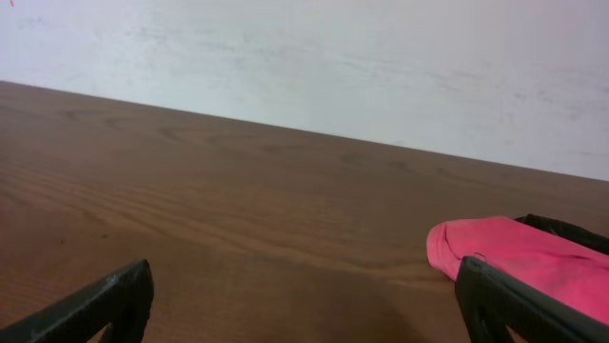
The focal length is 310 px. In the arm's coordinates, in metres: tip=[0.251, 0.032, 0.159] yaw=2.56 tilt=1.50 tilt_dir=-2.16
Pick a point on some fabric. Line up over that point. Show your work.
Fabric: at (553, 263)
Spot straight below the gripper: below the image
Gap right in the image ~ 0.266 m
Gap up in the image ~ 0.163 m
Image right, in the arm's axes = (cos(yaw), sin(yaw)) = (cos(2.56), sin(2.56)) = (-0.836, 0.549)
Image up, in the arm's axes = (-sin(yaw), cos(yaw)) = (-0.549, -0.836)
Move = gap right * image right + gap up * image up = 0.266 * (-0.836, 0.549) + 0.163 * (-0.549, -0.836) = (-0.312, 0.010) m
New position = tip + move = (0.251, 0.032) + (-0.312, 0.010) = (-0.061, 0.042) m
Length of the move = sqrt((-0.312)**2 + 0.010**2) = 0.312 m
Lined up already (within 0.02 m)? 0.312 >= 0.02, so no
